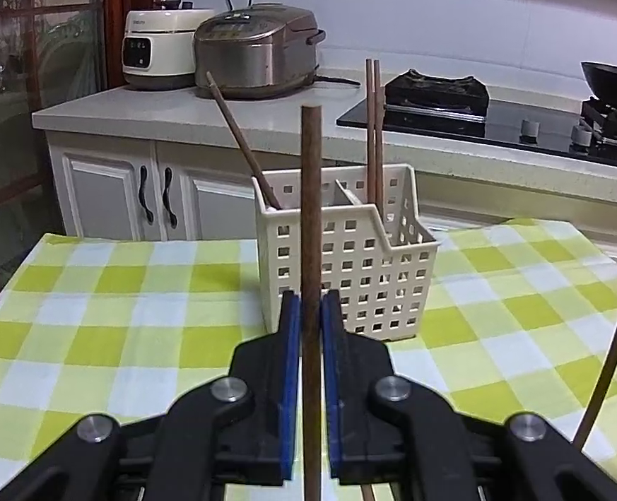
Depth order question: does the white perforated basket at (356, 270) come after the table at (144, 313) going away from the camera?
No.

The table at (144, 313) to the white perforated basket at (356, 270), how far? Give it in cm. Leave out the unit.
22.9

Depth of the point at (543, 108) from the viewer? Give it in cm. Leave out the unit.
96.1

The point at (311, 3) is how far from the camera? Give it in cm. Leave out the unit.
112.0

what depth is the point at (414, 408) at
Give it in cm. Leave out the unit.
7.8

Is the point at (445, 446) or the point at (34, 57) the nearer one?
point at (445, 446)

Tell me the distance from the viewpoint to the point at (464, 5). Give it in cm. Leave out the unit.
98.4

I'd like the distance from the camera to the point at (4, 18). Give it in cm. Leave out the unit.
84.4

